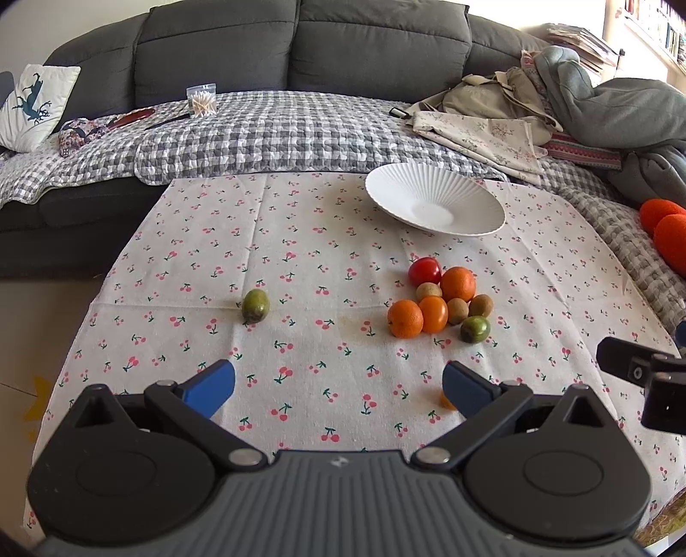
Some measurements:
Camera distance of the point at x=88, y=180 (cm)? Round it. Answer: Close to 49 centimeters.
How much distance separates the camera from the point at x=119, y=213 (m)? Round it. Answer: The camera is 0.54 meters from the point at x=119, y=213.
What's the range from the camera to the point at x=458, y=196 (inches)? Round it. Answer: Approximately 19 inches.
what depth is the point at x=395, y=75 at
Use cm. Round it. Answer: About 83 centimeters from the camera.
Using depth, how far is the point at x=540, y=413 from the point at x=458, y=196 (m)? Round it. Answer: About 0.47 meters, straight-line.
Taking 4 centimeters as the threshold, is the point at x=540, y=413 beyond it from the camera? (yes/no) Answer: Yes.
